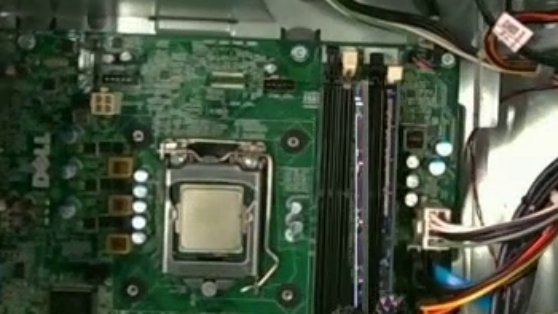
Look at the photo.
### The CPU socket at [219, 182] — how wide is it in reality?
Maybe 49 mm.

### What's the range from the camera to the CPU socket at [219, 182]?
The depth is 304 mm.

